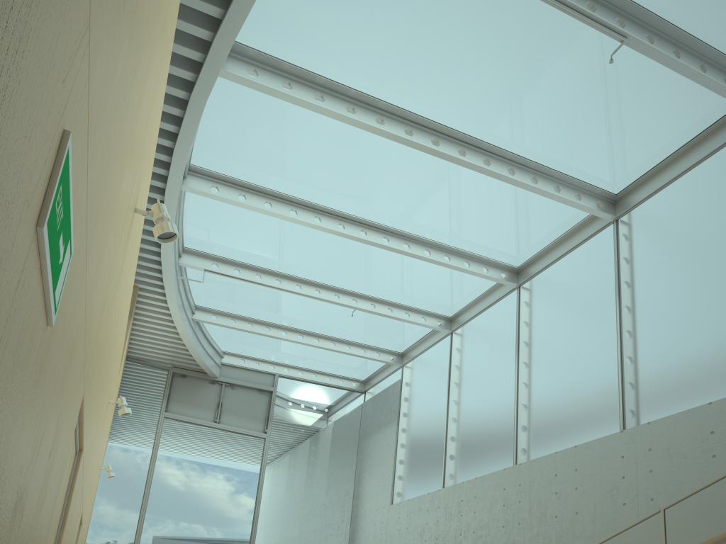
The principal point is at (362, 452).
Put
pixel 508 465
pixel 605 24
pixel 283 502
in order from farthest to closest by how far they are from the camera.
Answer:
pixel 283 502 → pixel 508 465 → pixel 605 24

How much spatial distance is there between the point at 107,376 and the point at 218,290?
565 centimetres

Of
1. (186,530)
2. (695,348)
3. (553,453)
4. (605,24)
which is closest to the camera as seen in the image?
(605,24)

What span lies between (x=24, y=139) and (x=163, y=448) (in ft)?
35.3

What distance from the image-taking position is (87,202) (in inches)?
45.7

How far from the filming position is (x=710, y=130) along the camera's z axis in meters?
5.72

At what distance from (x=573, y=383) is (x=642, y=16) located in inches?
134

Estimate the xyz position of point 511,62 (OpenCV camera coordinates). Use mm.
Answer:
(1256, -3296, 5093)

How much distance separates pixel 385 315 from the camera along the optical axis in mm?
9334

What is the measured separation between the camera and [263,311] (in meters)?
9.88

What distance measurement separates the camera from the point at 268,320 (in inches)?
402

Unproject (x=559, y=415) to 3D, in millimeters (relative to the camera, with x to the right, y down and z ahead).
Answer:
(2279, -426, 6977)

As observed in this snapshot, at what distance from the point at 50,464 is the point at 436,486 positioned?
26.1ft

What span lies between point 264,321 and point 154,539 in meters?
4.20

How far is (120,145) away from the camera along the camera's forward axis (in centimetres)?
154

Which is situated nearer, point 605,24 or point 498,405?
point 605,24

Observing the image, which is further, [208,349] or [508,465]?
[208,349]

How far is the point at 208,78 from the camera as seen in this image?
4733 mm

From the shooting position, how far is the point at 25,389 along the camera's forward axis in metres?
0.92

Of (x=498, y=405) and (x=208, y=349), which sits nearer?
(x=498, y=405)

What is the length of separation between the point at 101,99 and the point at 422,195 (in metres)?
6.33

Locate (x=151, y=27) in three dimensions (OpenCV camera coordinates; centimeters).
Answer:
(-60, -119, 170)

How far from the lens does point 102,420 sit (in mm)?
4985
